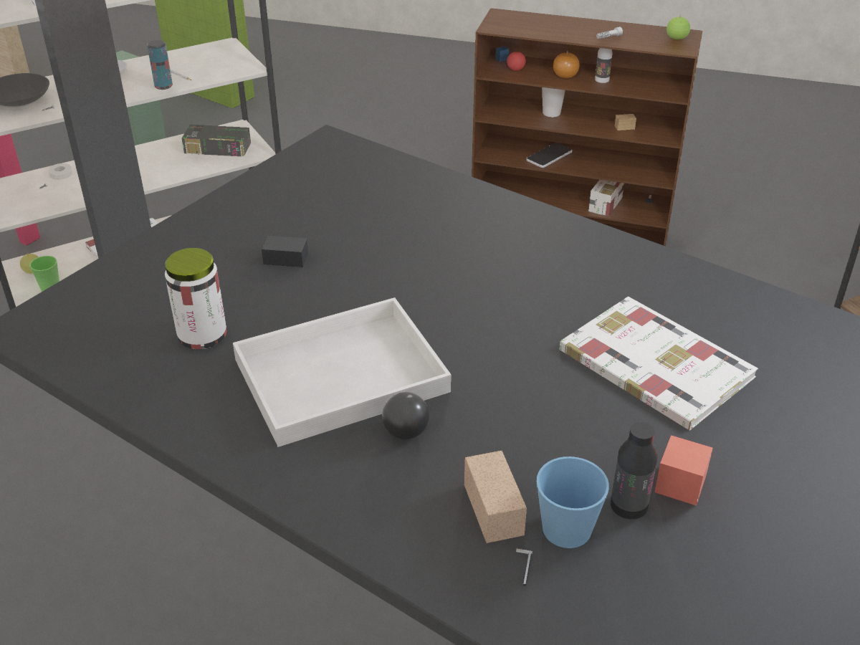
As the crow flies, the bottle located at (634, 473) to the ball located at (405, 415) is 0.32 m.
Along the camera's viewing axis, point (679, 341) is 1.60 m out.
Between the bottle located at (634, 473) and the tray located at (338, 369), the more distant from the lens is the tray.
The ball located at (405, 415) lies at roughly 1.41 m from the camera.
